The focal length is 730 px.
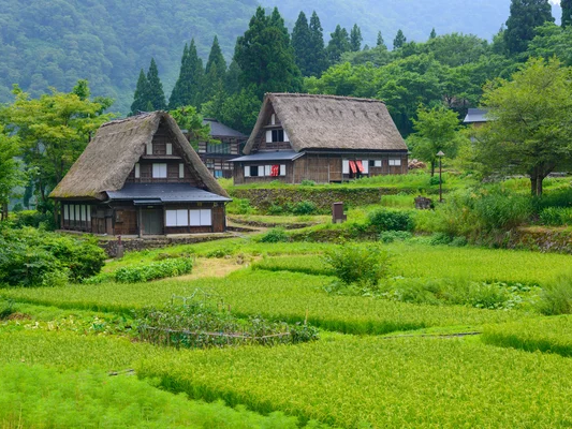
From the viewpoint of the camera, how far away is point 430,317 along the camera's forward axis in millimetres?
14021

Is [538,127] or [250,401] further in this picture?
[538,127]

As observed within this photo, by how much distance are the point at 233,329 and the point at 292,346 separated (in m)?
1.40

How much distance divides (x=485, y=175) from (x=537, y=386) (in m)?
21.8

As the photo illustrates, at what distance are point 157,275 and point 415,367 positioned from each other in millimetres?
14872

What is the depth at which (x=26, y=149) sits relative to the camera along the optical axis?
144ft

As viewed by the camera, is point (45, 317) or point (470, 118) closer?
point (45, 317)

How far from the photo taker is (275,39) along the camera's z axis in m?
57.3

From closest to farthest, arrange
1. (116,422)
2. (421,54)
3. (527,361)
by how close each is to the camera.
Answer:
(116,422), (527,361), (421,54)

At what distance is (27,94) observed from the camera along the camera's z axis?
46352 millimetres

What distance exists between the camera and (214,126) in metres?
60.1

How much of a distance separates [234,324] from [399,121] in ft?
170

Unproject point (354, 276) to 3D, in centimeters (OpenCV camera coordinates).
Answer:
(180, 162, 1912)

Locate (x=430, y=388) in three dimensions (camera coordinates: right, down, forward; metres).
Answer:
(1.76, 2.11, 8.83)

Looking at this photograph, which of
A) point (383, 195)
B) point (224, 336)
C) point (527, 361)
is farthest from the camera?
point (383, 195)

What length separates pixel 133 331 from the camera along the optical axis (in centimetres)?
1422

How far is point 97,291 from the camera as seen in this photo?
65.3 ft

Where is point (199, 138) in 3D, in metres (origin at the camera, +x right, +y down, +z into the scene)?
(-6.37, -5.55, 53.67)

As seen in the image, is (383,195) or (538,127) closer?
(538,127)

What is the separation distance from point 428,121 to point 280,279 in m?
23.4

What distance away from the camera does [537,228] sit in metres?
25.2

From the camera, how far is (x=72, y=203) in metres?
39.8

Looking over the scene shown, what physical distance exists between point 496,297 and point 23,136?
34.6 m
